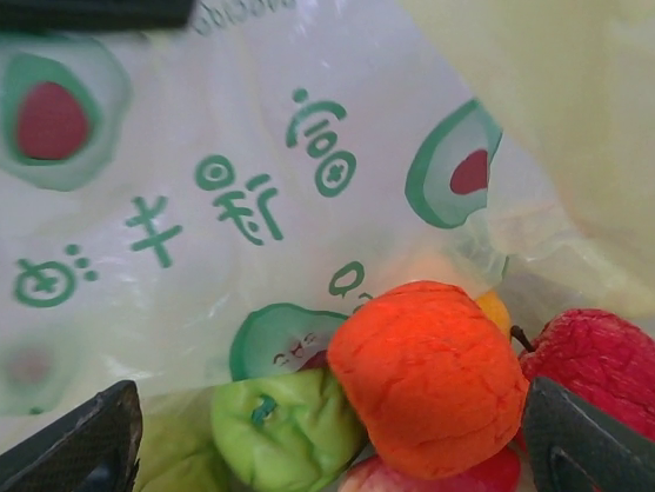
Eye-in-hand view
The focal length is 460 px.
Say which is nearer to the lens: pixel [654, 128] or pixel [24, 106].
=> pixel [24, 106]
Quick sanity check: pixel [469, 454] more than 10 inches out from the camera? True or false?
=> false
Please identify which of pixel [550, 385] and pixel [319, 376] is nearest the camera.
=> pixel [550, 385]
